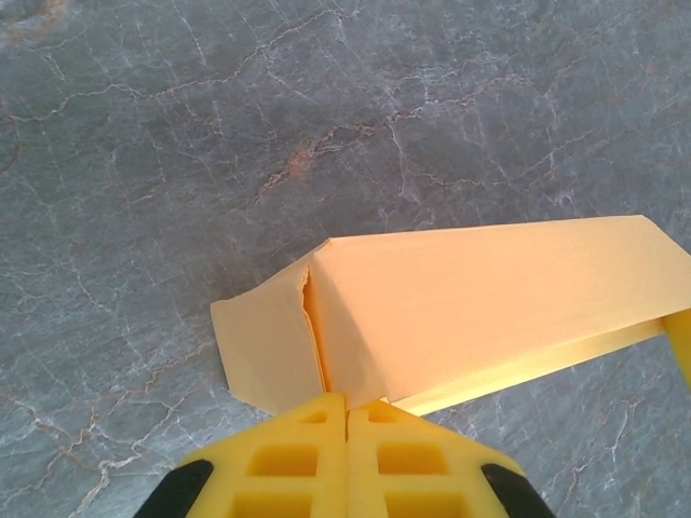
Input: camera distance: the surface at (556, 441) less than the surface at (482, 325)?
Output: No.
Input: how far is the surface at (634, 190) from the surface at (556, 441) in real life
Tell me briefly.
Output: roughly 8.6 inches
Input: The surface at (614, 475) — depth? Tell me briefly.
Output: It's about 12.3 inches away.
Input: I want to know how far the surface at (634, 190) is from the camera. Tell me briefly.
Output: About 13.9 inches from the camera.
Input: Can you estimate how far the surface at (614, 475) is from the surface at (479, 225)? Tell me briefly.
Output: 8.7 inches
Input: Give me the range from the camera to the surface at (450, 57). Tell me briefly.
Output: 10.3 inches.
